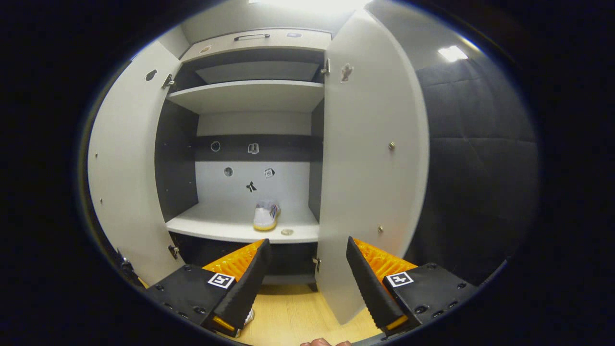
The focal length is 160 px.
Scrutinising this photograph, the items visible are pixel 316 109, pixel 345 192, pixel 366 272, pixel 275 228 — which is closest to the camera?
pixel 366 272

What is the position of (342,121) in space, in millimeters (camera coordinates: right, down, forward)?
(59, -107, 242)

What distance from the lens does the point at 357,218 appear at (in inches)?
7.80

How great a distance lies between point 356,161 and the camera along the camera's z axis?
20.6cm

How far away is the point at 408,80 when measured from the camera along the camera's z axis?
0.090 metres

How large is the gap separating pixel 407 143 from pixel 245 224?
441 millimetres

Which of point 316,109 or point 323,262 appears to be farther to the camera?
point 316,109

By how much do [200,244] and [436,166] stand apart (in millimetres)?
1113

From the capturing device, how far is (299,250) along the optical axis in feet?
1.816

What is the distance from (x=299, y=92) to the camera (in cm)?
38.5

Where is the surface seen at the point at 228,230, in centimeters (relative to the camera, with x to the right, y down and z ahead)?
(-21.3, 16.4, 35.0)

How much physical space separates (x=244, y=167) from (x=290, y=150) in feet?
0.660

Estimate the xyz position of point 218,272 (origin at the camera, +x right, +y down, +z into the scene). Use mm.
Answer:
(-61, 74, 72)

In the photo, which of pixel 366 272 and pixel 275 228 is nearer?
pixel 366 272

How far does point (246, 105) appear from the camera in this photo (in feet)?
1.553

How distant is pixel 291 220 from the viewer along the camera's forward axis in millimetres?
459

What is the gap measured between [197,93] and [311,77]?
44.2 cm

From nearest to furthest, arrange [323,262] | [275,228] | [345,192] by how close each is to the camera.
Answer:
[345,192]
[323,262]
[275,228]

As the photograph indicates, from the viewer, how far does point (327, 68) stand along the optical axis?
29.2 cm

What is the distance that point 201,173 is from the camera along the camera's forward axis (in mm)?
536

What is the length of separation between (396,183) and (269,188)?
20.94 inches

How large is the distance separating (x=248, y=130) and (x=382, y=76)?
548 millimetres
